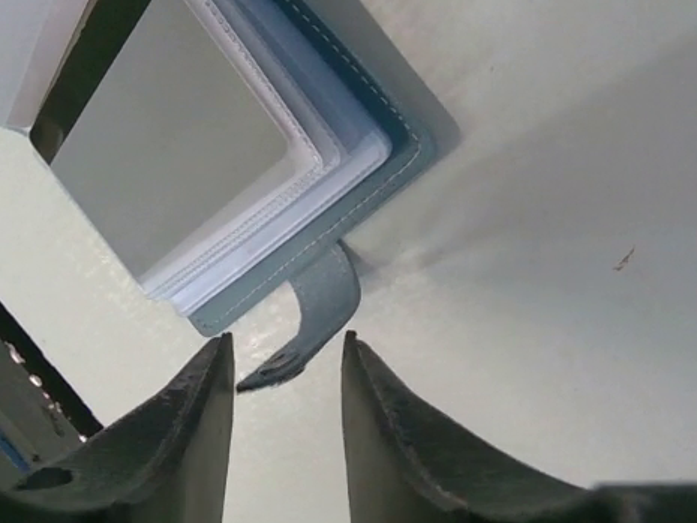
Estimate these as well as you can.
Operator: From the camera's point of view, which is nearer: point <89, 462> or point <42, 150>? Format: JSON
Robot: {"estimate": "point <89, 462>"}
Operator: How far does point <227, 277> sit from point <42, 150>? Answer in millimeters. No need to be exact. Format: JSON
Robot: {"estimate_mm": 67}
Operator: Compute the norm of the vector from point <227, 511> to point <673, 98>. Answer in millimeters. No need to be exact. Format: JSON
Robot: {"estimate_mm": 211}
Operator: In terms of depth, which comes first from the camera: point <426, 177> or point <227, 511>? Format: JSON
Robot: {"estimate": "point <426, 177>"}
Operator: I need to know which is nearer the camera, point <673, 98> or point <272, 237>. Format: JSON
Robot: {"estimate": "point <673, 98>"}
Operator: depth from camera for point <227, 277>
Answer in millimeters. No need to be exact. Format: JSON
Robot: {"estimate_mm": 175}
